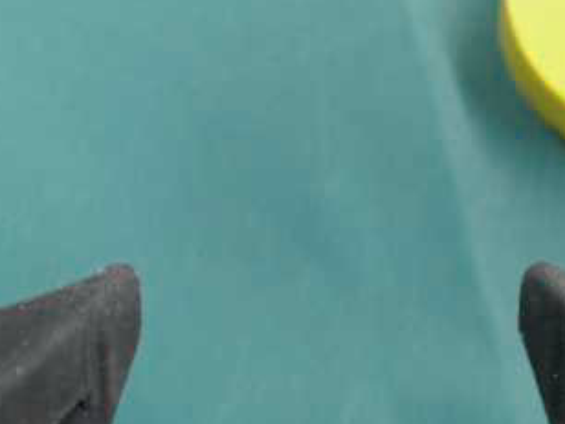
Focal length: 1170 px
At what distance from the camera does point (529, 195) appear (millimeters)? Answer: 269 mm
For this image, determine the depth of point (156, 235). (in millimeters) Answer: 272 mm
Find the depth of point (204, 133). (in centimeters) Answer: 28 cm
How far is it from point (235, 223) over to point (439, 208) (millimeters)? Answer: 47 mm
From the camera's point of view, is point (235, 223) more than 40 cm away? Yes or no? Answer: no
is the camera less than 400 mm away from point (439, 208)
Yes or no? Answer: yes
